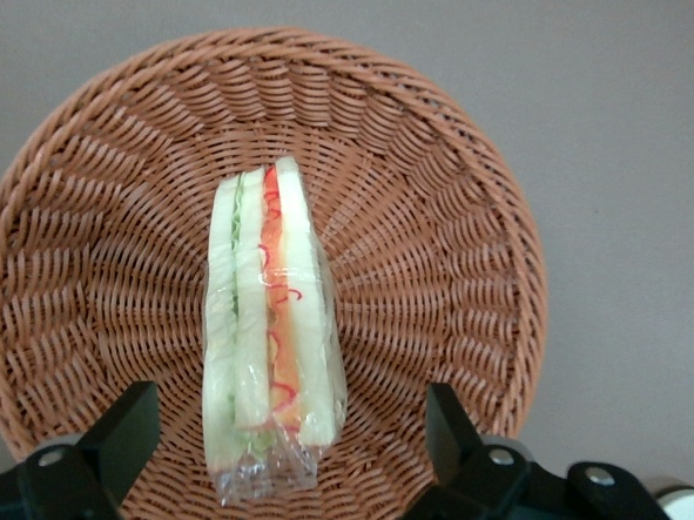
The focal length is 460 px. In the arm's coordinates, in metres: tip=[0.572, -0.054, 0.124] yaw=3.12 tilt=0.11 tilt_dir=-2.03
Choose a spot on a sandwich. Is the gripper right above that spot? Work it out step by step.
Sandwich: at (270, 332)
Where the gripper would land: (296, 383)
Error right in the picture ≈ -0.009 m
Error up in the picture ≈ 0.016 m
Picture right, in the arm's axes = (cos(yaw), sin(yaw)) = (cos(3.12), sin(3.12)) = (-1.000, 0.022)
Picture up, in the arm's axes = (-sin(yaw), cos(yaw)) = (-0.022, -1.000)
Move = error right × picture right + error up × picture up = -0.009 × (-1.000, 0.022) + 0.016 × (-0.022, -1.000) = (0.009, -0.016) m
New position = tip + move = (0.572, -0.054) + (0.009, -0.016) = (0.581, -0.070) m
Length of the move = √(0.009² + (-0.016)²) = 0.018 m
Lined up (within 0.02 m)? 0.018 < 0.02, so yes
